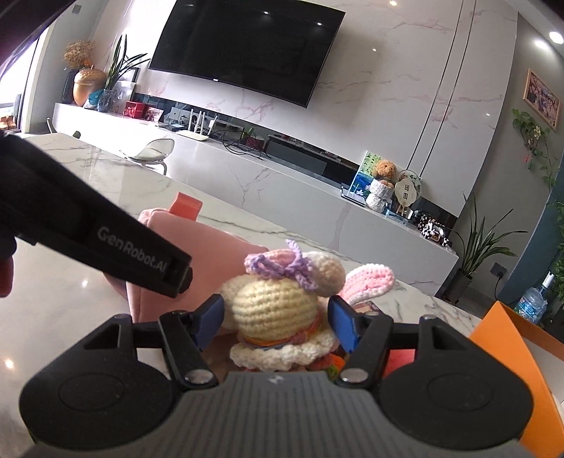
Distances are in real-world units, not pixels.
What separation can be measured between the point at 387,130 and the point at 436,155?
350mm

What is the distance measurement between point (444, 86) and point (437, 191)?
69.0cm

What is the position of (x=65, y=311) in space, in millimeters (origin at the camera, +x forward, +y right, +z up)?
(147, -161, -56)

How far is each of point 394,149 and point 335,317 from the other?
1.579m

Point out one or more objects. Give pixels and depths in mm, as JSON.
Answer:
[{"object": "cream crocheted bunny doll", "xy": [275, 303], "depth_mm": 120}]

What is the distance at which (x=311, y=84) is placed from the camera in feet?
4.247

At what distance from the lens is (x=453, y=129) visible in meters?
1.275

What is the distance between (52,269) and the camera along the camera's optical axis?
171 millimetres

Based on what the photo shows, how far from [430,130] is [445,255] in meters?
0.761

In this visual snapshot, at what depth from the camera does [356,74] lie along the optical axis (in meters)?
1.316

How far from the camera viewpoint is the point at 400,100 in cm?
130.9

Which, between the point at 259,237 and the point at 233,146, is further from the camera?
the point at 233,146

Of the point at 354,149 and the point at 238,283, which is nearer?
the point at 238,283

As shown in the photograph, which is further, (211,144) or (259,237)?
(211,144)

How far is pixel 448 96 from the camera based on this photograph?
120.8 cm

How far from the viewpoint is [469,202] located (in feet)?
4.623

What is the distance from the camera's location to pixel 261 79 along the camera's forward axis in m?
1.341

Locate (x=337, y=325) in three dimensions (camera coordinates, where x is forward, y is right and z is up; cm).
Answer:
(11.7, 2.8, -4.1)
